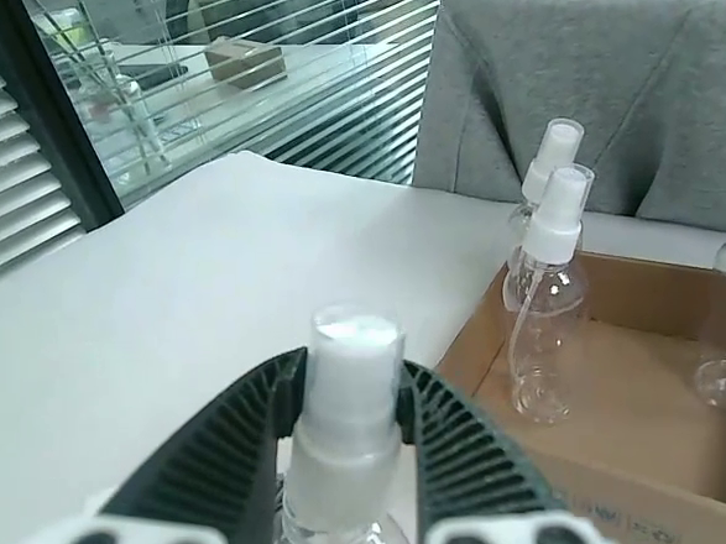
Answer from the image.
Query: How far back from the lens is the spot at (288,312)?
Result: ~44.9 cm
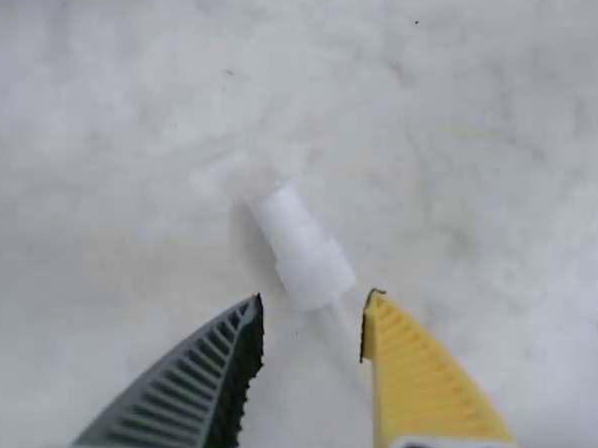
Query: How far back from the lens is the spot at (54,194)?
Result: ~16.4 cm
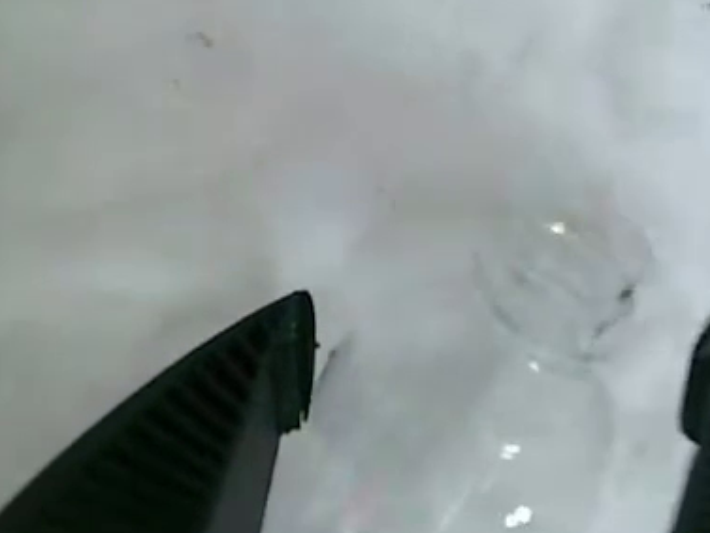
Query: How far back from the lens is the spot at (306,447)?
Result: ~16.5 cm
